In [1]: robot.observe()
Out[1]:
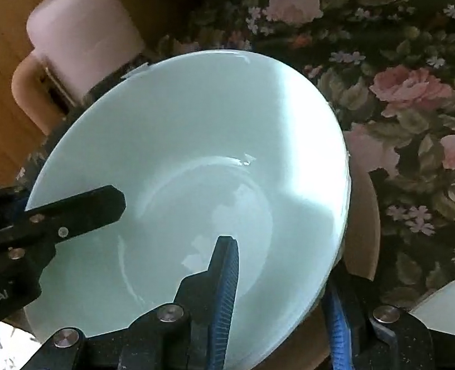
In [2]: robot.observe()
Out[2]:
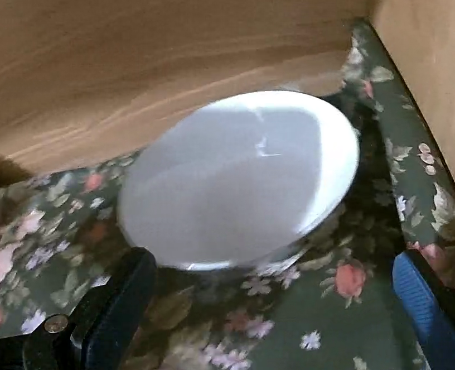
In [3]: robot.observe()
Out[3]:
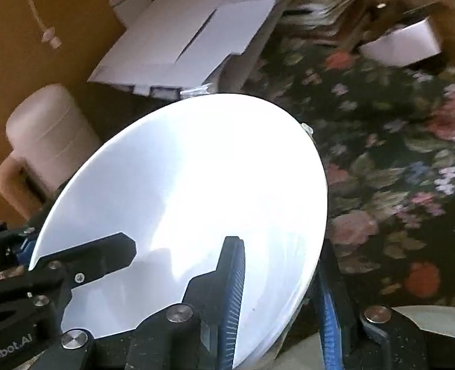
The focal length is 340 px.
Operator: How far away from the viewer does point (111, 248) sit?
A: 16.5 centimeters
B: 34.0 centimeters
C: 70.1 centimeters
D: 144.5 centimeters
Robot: A
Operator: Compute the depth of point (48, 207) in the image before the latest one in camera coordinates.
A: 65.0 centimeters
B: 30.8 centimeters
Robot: B
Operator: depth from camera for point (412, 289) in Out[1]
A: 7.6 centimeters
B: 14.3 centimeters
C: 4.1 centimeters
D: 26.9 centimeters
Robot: B
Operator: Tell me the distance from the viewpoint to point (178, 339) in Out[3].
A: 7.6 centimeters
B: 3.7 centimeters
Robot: A
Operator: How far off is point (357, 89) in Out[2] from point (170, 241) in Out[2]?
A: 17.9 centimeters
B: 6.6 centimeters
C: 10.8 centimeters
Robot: A
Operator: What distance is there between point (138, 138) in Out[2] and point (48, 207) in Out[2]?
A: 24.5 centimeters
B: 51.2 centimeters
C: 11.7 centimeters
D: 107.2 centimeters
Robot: C
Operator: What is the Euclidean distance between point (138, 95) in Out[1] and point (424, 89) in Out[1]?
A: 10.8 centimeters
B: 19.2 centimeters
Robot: B
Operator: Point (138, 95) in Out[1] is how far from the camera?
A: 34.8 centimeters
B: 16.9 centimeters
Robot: B
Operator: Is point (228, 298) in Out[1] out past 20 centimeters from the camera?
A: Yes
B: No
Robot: B
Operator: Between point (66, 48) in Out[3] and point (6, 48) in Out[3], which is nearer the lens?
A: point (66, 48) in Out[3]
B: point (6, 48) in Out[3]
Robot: B
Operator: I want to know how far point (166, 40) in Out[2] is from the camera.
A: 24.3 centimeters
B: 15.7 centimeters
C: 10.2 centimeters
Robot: A
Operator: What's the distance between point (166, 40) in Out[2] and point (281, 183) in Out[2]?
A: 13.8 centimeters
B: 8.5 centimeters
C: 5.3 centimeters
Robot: A
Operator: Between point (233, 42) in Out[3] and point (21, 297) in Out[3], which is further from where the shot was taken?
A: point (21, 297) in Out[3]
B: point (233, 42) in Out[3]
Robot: B
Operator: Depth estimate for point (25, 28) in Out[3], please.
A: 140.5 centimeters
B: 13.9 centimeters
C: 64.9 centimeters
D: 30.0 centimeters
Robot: D
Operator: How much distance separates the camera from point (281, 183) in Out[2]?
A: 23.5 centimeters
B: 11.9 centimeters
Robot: A
